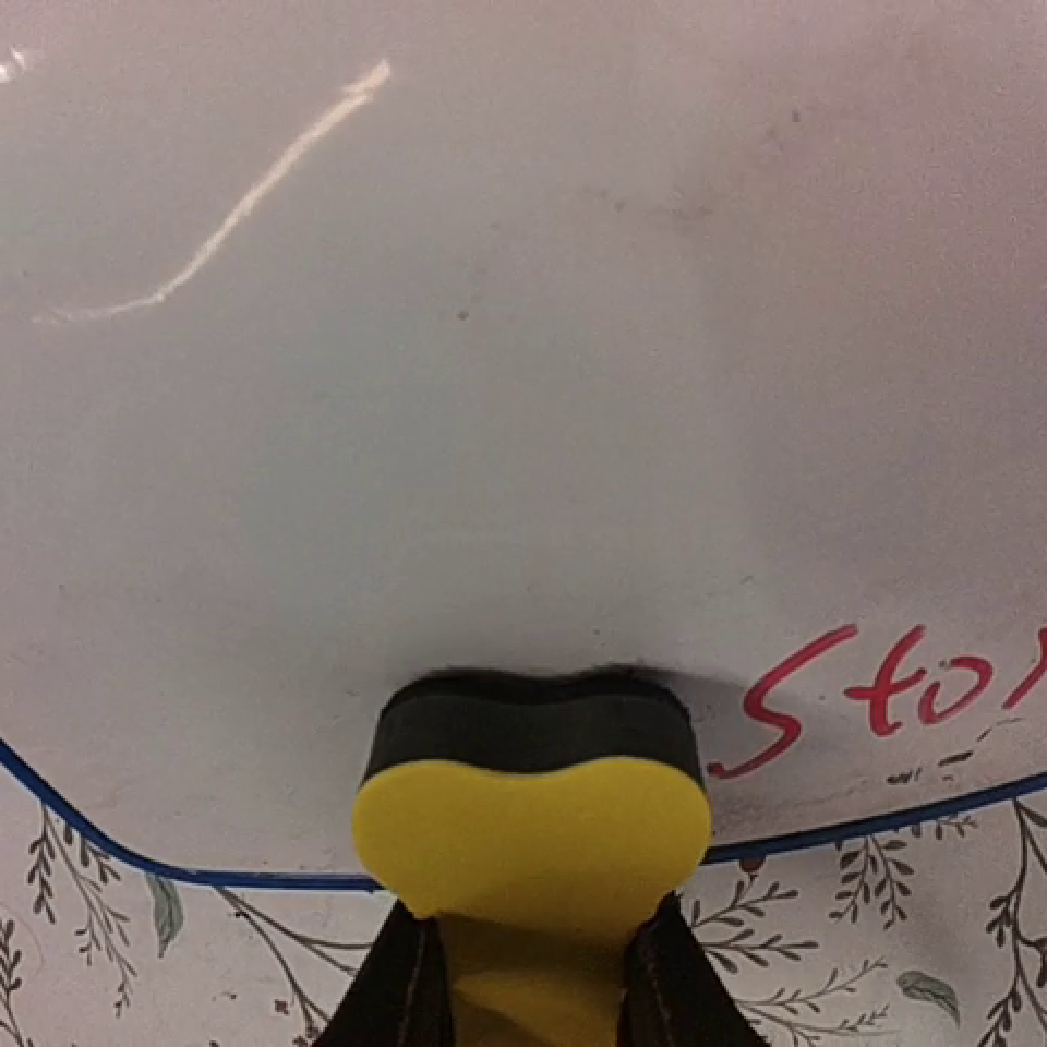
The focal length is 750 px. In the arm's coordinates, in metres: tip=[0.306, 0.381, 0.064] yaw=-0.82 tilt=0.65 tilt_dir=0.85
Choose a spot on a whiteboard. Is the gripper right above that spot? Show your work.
Whiteboard: pixel (306, 354)
Spot straight below the gripper: (535, 901)
Error right in the picture ≈ -0.015 m
Error up in the picture ≈ 0.059 m
Picture right, in the arm's axes = (cos(yaw), sin(yaw)) = (cos(-0.82), sin(-0.82)) = (0.682, -0.731)
Picture up, in the arm's axes = (-sin(yaw), cos(yaw)) = (0.731, 0.682)
Move = error right · picture right + error up · picture up = -0.015 · (0.682, -0.731) + 0.059 · (0.731, 0.682) = (0.033, 0.051) m
New position = tip + move = (0.306, 0.381) + (0.033, 0.051) = (0.339, 0.432) m
Length of the move = √(0.033² + 0.051²) = 0.061 m
Lined up (within 0.02 m)? 0.061 ≥ 0.02, so no
